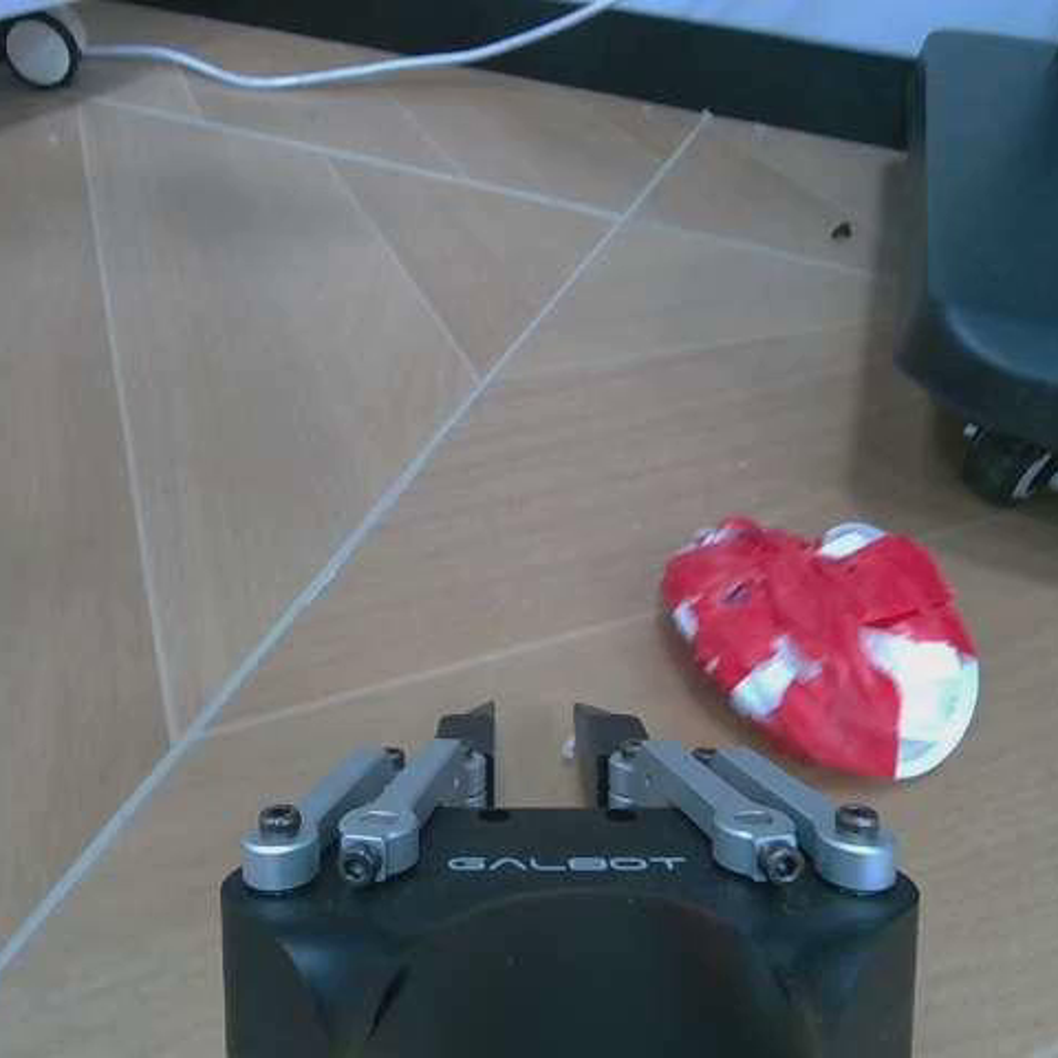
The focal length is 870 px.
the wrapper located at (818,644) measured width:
7.7 centimeters
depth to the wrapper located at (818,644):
22.5 centimeters
